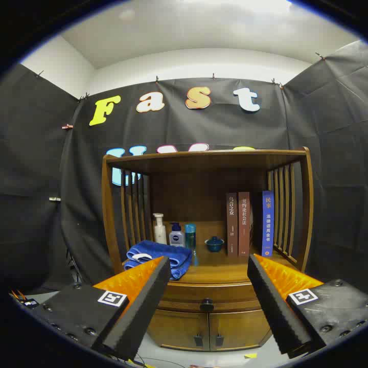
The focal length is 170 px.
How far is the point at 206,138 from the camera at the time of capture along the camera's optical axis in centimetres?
112.9

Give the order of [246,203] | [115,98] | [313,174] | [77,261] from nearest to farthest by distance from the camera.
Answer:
[246,203] < [313,174] < [77,261] < [115,98]

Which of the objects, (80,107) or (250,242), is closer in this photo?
(250,242)

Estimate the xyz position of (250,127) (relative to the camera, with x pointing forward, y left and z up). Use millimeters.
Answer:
(1099, -475, 486)

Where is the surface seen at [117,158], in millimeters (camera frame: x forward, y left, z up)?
(433, 186, 82)

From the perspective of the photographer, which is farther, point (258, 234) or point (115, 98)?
point (115, 98)

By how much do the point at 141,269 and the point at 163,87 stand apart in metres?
1.536

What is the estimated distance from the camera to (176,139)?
45.32 inches

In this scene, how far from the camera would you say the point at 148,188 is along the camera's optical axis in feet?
2.429

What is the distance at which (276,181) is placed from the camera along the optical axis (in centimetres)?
55.4

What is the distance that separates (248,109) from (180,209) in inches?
40.85

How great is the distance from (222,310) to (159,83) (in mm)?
1728

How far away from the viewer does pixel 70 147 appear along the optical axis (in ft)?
3.902

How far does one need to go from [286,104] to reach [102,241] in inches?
78.02

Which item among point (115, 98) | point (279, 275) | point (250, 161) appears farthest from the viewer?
point (115, 98)

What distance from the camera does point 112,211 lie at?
1.441 feet

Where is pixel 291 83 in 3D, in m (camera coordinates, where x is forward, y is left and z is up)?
(0.975, -0.883, 1.038)

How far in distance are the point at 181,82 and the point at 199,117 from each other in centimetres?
49.3

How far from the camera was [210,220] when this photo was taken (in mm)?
704

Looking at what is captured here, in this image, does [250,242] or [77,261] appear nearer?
[250,242]

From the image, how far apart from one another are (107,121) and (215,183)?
110.8 centimetres

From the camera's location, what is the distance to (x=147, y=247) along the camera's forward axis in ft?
1.648

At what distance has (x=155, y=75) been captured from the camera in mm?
1292
